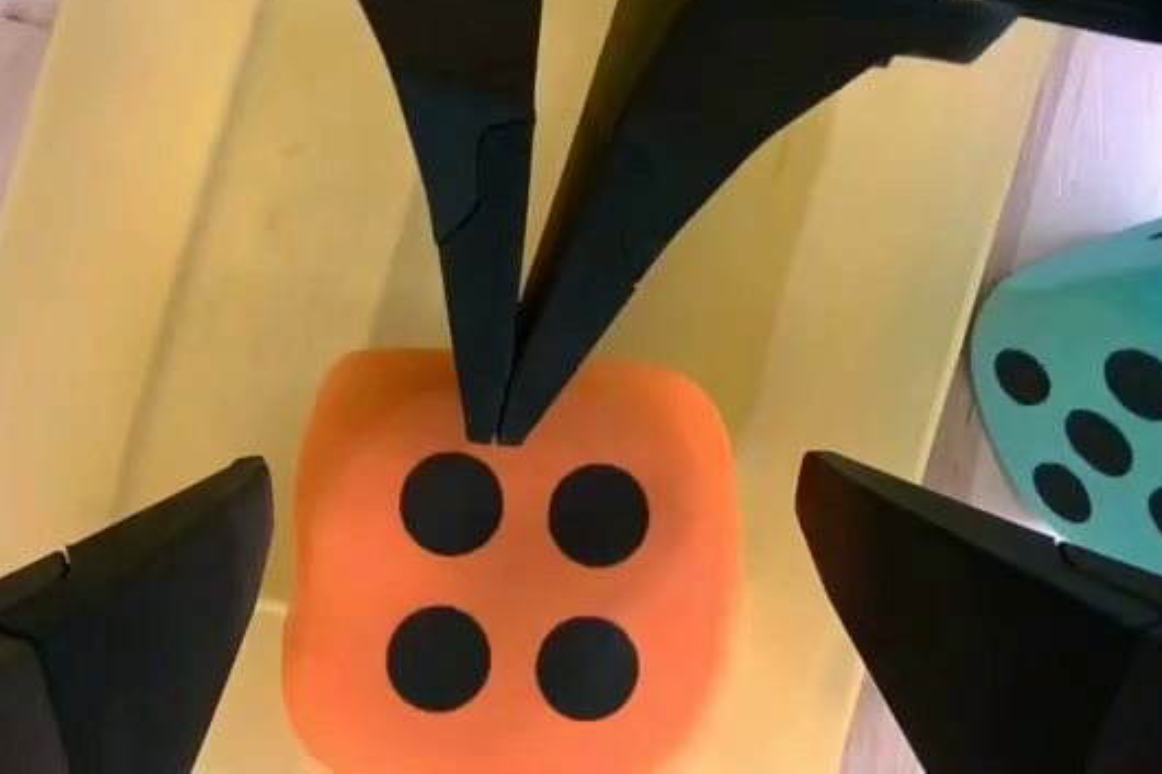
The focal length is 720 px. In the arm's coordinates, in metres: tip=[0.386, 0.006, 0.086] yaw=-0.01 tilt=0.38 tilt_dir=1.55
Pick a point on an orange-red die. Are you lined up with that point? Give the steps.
Orange-red die: at (514, 558)
Where the gripper would land: (542, 488)
Offset right in the image ≈ -0.005 m
Offset up in the image ≈ -0.012 m
Image right, in the arm's axes = (cos(yaw), sin(yaw)) = (cos(-0.01), sin(-0.01)) = (1.000, -0.010)
Image up, in the arm's axes = (-sin(yaw), cos(yaw)) = (0.010, 1.000)
Move = offset right * image right + offset up * image up = -0.005 * (1.000, -0.010) + (-0.012) * (0.010, 1.000) = (-0.005, -0.012) m
Goal = tip + move = (0.386, 0.006) + (-0.005, -0.012) = (0.381, -0.006) m
Distance to move = sqrt((-0.005)^2 + (-0.012)^2) = 0.013 m
Lined up (within 0.02 m)? 0.013 < 0.02, so yes
